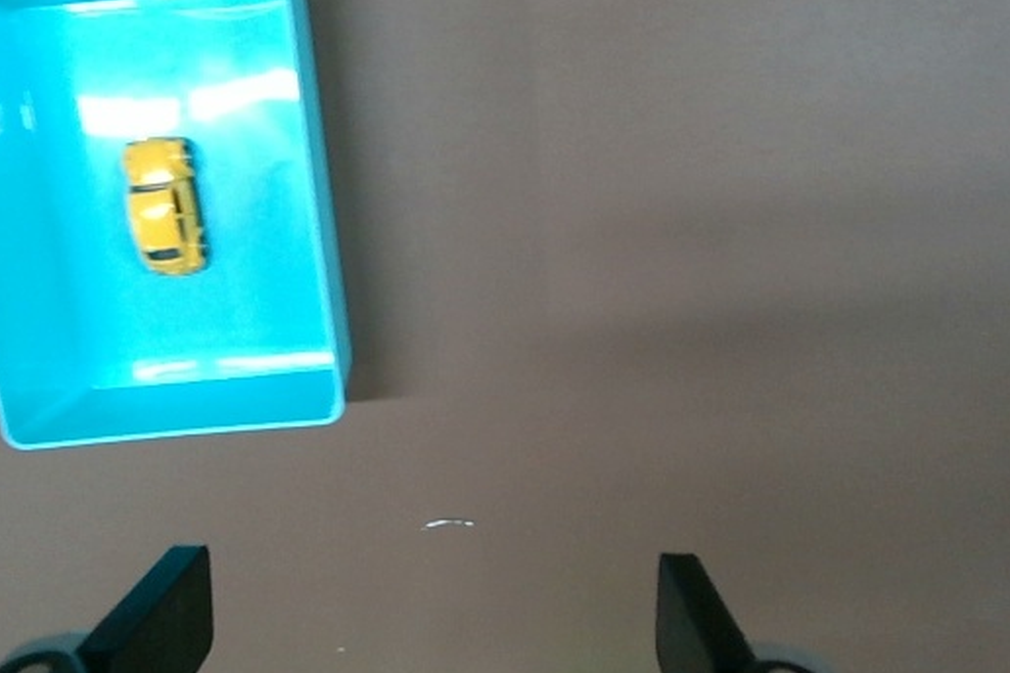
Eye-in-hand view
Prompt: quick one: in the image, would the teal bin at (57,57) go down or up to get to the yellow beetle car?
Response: down

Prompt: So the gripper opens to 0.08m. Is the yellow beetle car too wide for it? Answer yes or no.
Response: no

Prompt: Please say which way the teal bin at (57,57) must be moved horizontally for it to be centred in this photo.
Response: right

